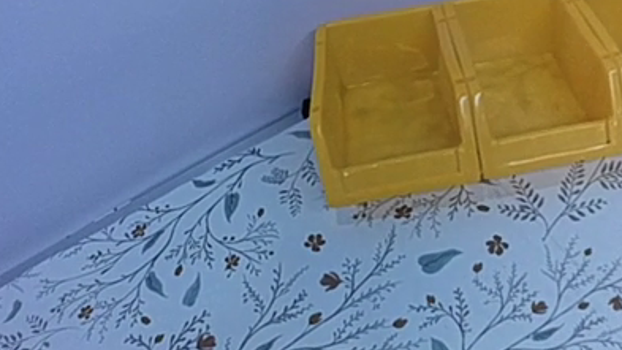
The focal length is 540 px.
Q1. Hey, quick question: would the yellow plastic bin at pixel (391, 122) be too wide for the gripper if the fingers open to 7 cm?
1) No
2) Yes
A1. 2

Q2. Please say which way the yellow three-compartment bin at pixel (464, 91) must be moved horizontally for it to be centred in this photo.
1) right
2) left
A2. 2

